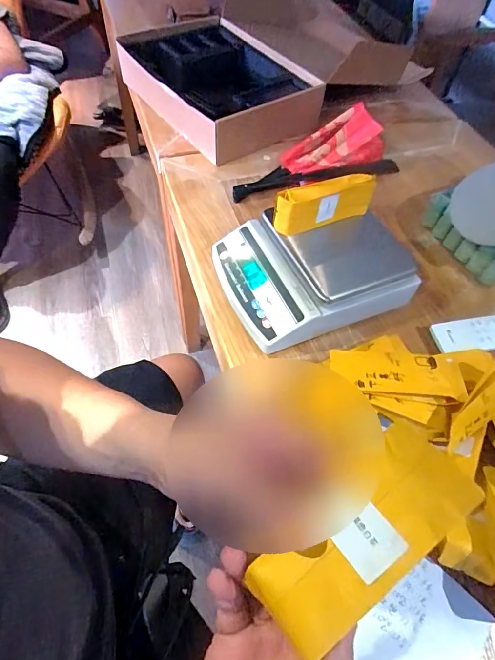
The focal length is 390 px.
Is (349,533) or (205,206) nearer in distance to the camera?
(349,533)

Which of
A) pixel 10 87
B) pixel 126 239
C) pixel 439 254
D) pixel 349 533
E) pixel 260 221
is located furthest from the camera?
pixel 126 239

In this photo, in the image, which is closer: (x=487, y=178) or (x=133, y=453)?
(x=133, y=453)

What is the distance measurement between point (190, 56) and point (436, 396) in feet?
2.815

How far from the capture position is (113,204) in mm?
1656

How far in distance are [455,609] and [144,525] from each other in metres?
0.330

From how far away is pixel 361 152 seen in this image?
2.363 ft

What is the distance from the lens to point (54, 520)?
390mm

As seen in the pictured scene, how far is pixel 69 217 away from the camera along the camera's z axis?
1.411m

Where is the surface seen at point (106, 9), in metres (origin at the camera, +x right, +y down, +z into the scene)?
(-0.467, -1.062, 1.300)

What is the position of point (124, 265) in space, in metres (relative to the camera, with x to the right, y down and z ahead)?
(-0.479, -0.250, 1.526)

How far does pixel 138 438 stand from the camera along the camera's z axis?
0.273 meters

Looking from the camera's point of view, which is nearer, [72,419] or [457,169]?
[72,419]

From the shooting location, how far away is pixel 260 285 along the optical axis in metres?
0.530

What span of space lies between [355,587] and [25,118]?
1.417 metres

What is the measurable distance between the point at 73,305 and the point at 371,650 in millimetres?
1327

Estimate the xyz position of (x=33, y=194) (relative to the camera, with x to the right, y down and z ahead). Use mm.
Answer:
(-740, -470, 1356)

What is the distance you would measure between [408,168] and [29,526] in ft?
2.681

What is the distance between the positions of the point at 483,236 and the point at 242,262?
1.199 ft

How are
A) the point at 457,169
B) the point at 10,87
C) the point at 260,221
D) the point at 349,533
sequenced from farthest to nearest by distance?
1. the point at 10,87
2. the point at 457,169
3. the point at 260,221
4. the point at 349,533

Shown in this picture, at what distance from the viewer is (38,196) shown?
1366 millimetres

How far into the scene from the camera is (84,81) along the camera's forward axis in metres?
2.014

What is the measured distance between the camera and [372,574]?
0.203 meters
